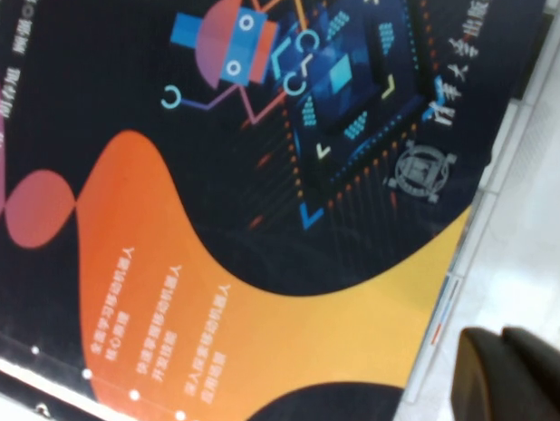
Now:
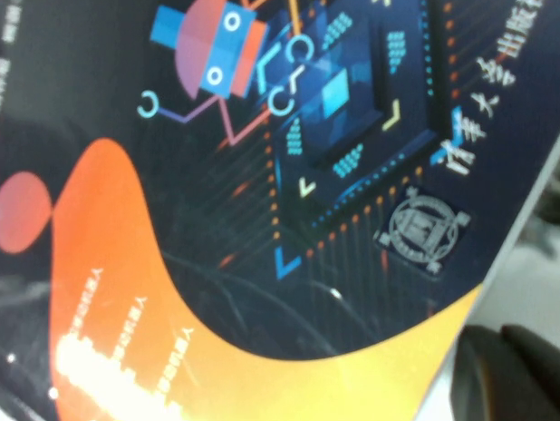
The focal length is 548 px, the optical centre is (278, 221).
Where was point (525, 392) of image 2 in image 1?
on the gripper
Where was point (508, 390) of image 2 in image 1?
on the gripper
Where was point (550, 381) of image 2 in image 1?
on the gripper
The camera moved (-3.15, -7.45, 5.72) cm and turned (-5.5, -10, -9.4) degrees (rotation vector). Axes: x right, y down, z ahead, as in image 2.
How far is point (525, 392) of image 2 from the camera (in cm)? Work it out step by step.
Match in image 1: it moves with the camera, so can't triangulate
Estimated depth ≈ 8.8 cm
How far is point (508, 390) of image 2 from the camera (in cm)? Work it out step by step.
Match in image 1: it moves with the camera, so can't triangulate
Estimated depth ≈ 8.8 cm
